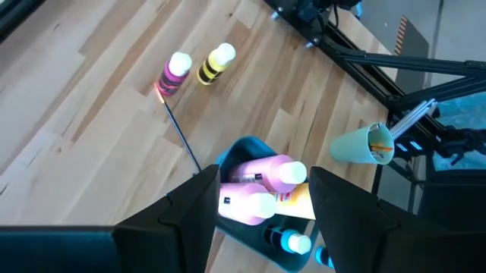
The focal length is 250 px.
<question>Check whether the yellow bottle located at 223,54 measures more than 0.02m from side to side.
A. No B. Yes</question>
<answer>B</answer>
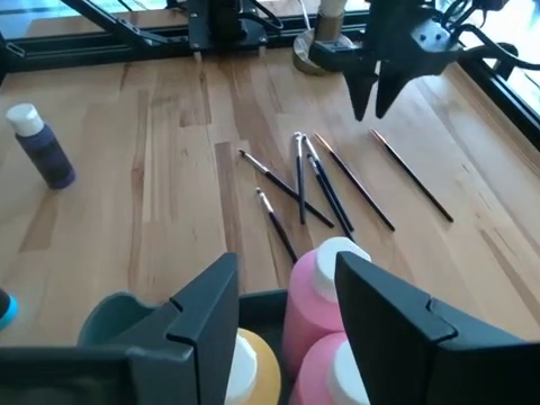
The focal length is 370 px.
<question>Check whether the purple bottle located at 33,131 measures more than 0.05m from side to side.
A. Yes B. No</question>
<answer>B</answer>
